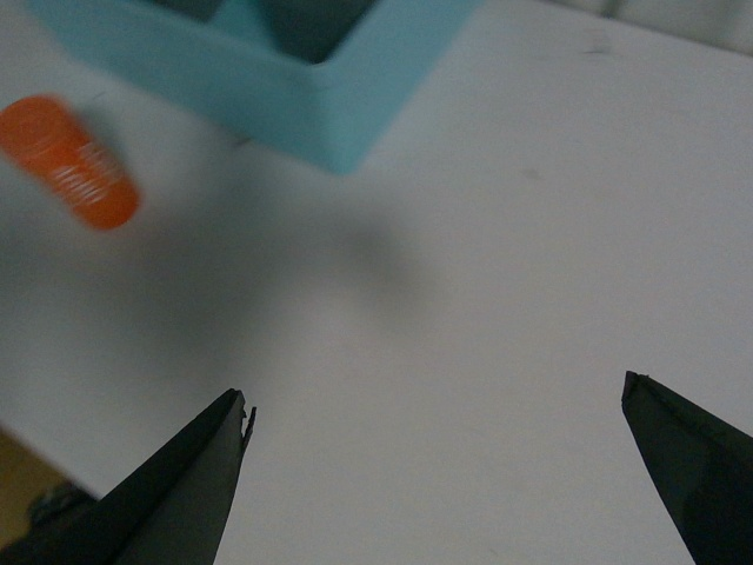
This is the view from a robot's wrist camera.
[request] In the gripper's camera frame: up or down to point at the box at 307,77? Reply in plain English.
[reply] That's a move up.
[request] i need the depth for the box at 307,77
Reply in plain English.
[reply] Depth: 26.2 cm.
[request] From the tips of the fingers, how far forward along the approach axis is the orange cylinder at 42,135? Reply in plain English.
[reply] Looks like 22.1 cm.
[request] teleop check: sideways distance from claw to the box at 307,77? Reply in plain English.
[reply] 4.8 cm left to line up with the box at 307,77.
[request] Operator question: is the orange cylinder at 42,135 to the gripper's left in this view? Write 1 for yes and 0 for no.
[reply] 1
